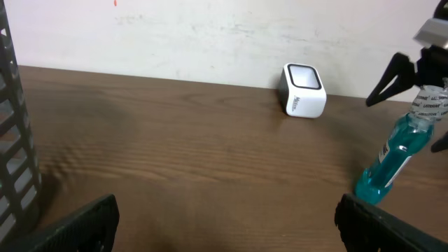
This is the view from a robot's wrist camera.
The gap from the gripper tips to the Listerine mouthwash bottle is around 277 millimetres.
